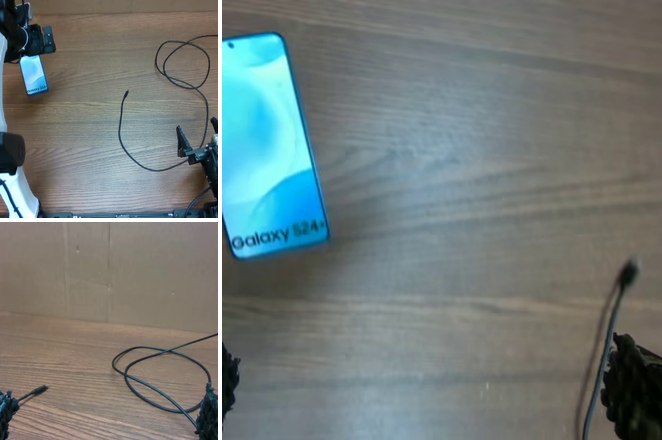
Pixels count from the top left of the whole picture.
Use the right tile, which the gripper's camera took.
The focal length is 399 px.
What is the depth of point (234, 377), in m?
0.100
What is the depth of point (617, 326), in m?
0.388
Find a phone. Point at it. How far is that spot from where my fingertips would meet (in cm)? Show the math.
Where the fingertips would meet: pixel (421, 361), depth ≈ 9.5 cm
Phone: pixel (253, 144), depth ≈ 29.1 cm
Ahead = object depth - fingertip depth = 29.1 - 9.5 = 19.6 cm
Right of the fingertips ≈ -12.5 cm
Down from the fingertips ≈ -8.9 cm
Distance = √(ahead² + right² + down²) = √(19.6² + (-12.5)² + (-8.9)²) = 24.9 cm
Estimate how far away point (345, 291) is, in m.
0.327
